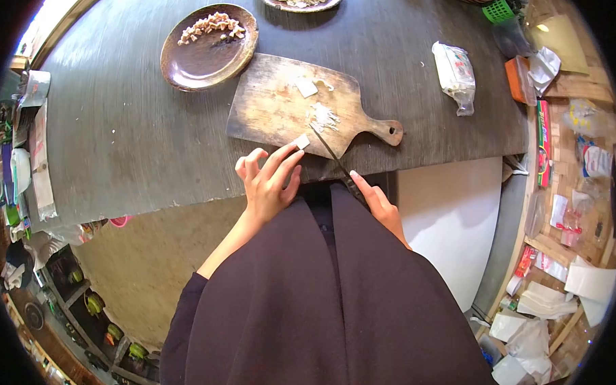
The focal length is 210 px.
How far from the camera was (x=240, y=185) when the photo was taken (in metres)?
0.374

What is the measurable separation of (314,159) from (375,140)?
0.124 meters

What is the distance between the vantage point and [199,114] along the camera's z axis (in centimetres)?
33.3

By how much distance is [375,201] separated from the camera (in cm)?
31.9

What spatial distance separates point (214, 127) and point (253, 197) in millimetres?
149

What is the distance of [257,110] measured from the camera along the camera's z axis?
332mm

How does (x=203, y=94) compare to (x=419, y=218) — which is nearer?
(x=203, y=94)

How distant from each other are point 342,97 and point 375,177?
0.378 m

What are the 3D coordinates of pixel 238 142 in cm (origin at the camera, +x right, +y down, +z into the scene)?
(-12.6, -9.1, 35.6)

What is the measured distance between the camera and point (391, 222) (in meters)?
0.315

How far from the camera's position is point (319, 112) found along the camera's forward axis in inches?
13.63

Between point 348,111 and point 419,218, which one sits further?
point 419,218

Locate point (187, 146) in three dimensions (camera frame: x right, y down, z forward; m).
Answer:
(-0.228, -0.086, 0.344)

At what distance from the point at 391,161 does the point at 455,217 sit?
1.292 feet

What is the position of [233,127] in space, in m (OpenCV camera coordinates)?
(-0.128, -0.112, 0.332)

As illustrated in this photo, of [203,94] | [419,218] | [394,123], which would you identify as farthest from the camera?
[419,218]

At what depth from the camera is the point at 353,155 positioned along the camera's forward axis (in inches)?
15.18

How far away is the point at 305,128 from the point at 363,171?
13.8cm

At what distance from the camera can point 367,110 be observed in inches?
14.59

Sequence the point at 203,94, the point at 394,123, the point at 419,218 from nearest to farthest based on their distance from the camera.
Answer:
the point at 203,94 → the point at 394,123 → the point at 419,218

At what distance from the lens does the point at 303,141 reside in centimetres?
34.9

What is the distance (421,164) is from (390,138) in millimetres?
106
